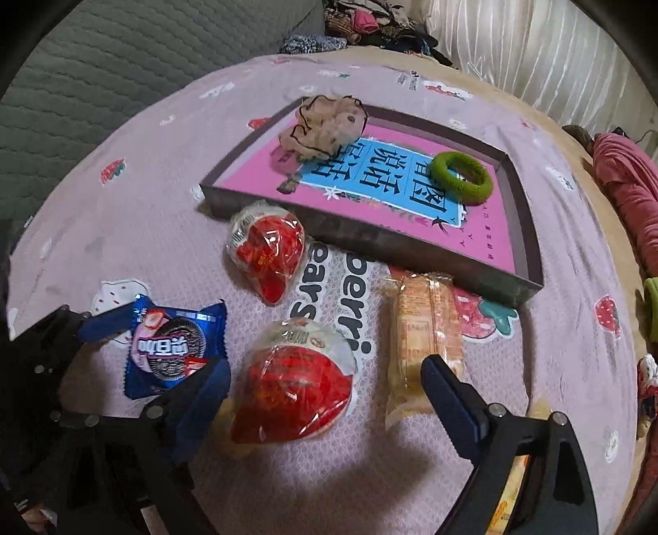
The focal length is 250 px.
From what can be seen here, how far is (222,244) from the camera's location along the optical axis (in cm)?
19.4

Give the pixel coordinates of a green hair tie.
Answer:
(463, 177)

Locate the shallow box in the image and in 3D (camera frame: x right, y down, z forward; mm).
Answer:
(527, 264), at (183, -22, 177)

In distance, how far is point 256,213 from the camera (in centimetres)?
15.6

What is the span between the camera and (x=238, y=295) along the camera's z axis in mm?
169

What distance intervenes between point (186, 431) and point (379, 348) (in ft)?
0.39

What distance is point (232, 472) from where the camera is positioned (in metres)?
0.10

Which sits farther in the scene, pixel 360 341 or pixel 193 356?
pixel 360 341

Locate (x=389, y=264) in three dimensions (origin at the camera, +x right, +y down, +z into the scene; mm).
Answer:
(48, -18, 189)

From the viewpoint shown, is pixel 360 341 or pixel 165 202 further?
pixel 165 202

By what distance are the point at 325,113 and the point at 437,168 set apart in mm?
138

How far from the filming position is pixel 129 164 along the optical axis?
0.829 feet

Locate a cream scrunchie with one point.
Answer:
(329, 124)

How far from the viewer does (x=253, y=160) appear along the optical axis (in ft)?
0.81

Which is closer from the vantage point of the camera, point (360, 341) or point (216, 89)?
point (360, 341)

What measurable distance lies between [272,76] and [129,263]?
1.736 feet

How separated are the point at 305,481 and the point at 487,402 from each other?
4.79 inches

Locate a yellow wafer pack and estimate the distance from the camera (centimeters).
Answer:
(424, 333), 13.0 centimeters

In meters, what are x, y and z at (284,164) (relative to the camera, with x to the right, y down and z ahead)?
(-0.045, -0.131, 0.245)

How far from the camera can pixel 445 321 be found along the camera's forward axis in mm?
135

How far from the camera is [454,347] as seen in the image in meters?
0.12
